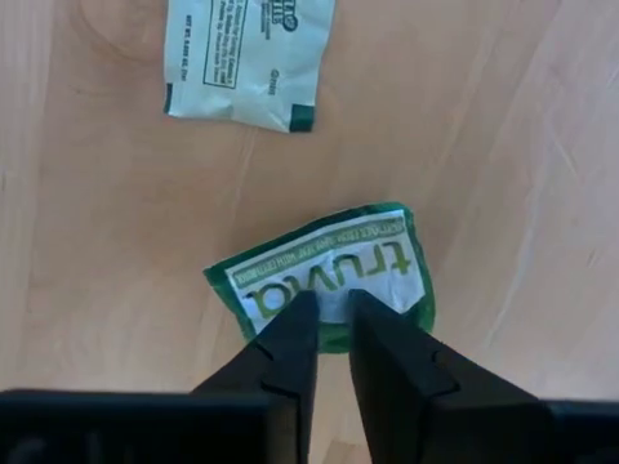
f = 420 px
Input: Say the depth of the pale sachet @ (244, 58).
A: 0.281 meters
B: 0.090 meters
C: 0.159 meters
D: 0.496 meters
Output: B
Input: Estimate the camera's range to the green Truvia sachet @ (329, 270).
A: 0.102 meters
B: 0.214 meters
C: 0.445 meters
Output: A
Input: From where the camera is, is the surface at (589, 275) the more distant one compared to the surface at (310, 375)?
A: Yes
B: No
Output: A
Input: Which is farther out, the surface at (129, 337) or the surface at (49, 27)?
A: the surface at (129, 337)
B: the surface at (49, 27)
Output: A
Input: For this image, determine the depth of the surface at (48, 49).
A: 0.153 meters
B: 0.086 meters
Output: B
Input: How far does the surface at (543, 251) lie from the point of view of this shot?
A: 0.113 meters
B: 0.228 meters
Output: A
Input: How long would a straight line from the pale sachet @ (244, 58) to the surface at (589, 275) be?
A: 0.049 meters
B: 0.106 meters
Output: B
